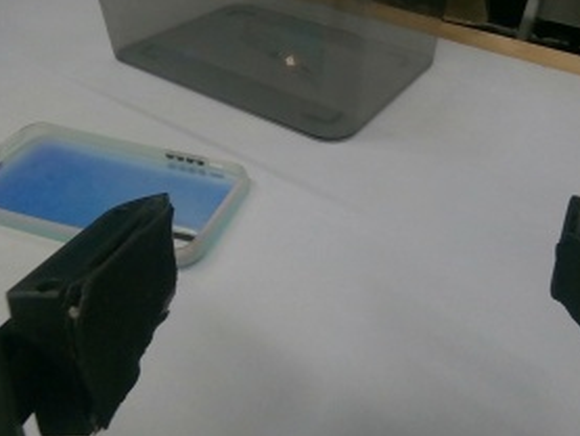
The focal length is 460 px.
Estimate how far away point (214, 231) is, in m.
0.228
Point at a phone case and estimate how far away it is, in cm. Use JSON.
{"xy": [61, 172], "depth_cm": 25.7}
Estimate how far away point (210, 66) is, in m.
0.307
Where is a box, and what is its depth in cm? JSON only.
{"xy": [298, 42], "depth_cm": 25.7}
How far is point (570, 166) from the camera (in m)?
0.279
